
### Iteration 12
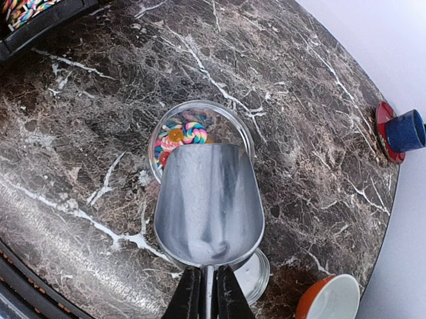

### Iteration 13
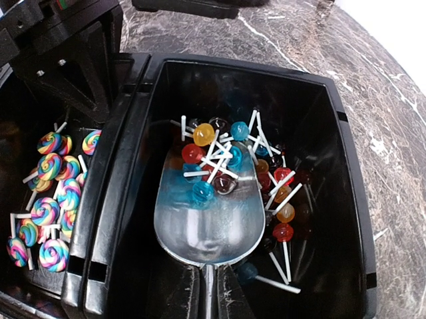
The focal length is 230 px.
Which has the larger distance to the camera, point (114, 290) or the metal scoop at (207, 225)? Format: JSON {"answer": "metal scoop at (207, 225)"}
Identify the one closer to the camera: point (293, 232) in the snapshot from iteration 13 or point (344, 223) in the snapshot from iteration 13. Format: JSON {"answer": "point (344, 223) in the snapshot from iteration 13"}
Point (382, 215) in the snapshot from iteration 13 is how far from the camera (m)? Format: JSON {"answer_m": 0.169}
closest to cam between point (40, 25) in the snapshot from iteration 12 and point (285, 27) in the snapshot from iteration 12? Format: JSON {"answer": "point (40, 25) in the snapshot from iteration 12"}
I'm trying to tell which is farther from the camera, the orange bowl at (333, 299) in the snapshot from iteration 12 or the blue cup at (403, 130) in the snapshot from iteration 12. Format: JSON {"answer": "blue cup"}
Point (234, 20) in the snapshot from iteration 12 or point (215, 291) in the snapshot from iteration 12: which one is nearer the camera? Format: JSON {"answer": "point (215, 291) in the snapshot from iteration 12"}
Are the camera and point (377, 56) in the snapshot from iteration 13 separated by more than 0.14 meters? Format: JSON {"answer": true}
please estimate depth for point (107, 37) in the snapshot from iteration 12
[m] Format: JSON {"answer_m": 0.267}
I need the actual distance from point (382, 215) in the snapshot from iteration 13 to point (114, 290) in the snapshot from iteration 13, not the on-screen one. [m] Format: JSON {"answer_m": 0.225}
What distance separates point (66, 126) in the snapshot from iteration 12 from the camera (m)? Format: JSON {"answer_m": 0.230}
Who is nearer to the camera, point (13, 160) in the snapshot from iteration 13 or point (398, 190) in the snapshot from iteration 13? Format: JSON {"answer": "point (13, 160) in the snapshot from iteration 13"}
